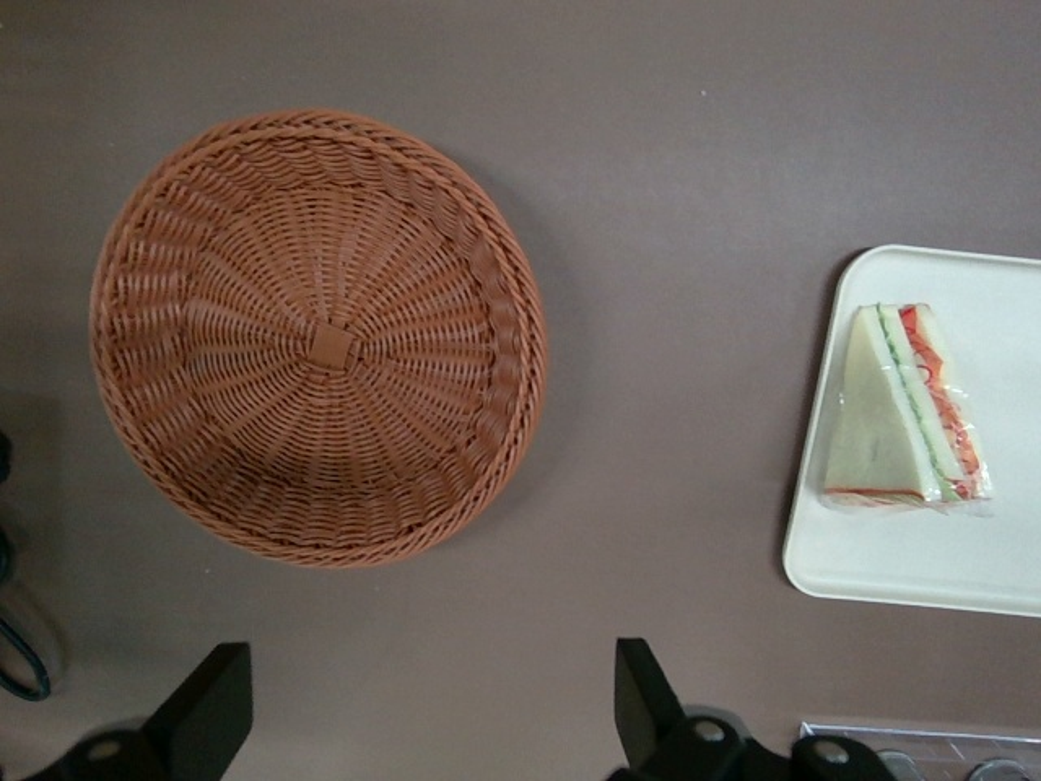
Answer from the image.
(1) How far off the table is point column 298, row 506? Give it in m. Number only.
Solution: 0.023
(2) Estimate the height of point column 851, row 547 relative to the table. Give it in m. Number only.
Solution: 0.000
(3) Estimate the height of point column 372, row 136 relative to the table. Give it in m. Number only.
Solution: 0.055
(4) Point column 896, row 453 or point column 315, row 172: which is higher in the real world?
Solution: point column 896, row 453
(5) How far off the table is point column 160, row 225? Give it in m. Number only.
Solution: 0.043
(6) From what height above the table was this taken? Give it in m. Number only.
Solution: 0.452
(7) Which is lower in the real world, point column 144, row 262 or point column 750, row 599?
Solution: point column 750, row 599
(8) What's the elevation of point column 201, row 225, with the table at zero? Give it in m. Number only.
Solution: 0.022
